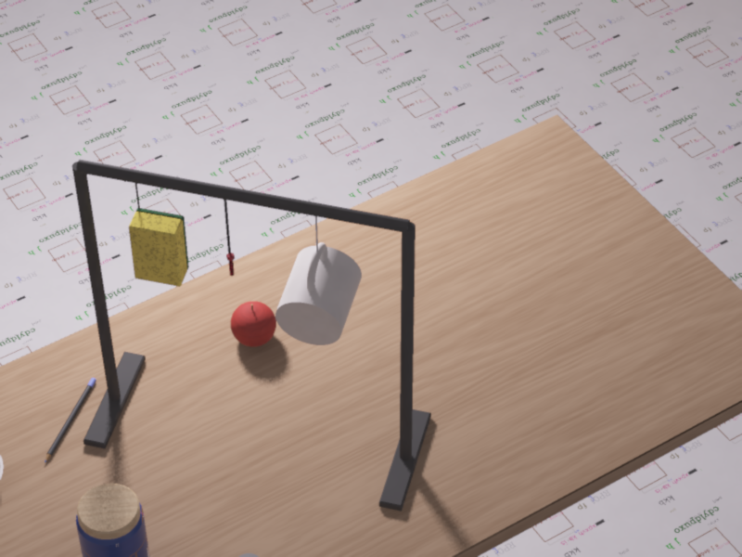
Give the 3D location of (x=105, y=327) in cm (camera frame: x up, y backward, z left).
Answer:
(-6.2, -252.0, 33.9)

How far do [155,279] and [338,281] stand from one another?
22.4 centimetres

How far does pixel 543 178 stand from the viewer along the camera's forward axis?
2.93 m

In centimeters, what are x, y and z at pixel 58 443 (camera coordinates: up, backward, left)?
(-21.6, -258.8, 40.9)

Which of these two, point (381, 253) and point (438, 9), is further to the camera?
point (438, 9)

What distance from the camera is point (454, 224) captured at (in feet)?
9.40

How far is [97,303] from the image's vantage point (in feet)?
8.16

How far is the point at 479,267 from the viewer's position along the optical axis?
110.49 inches

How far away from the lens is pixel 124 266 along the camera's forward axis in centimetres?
379.0

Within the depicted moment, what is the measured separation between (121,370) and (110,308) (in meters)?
1.07

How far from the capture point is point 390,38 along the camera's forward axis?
13.944 feet

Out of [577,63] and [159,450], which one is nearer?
[159,450]

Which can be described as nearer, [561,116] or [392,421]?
[392,421]

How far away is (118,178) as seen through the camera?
90.95 inches

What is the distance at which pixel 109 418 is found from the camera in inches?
102.61

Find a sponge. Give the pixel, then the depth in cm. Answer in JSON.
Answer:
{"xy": [159, 247], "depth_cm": 234.0}

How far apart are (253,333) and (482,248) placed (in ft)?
1.24

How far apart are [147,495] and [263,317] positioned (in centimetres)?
29.9

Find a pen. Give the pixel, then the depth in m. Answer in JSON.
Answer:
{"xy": [70, 419], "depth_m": 2.612}
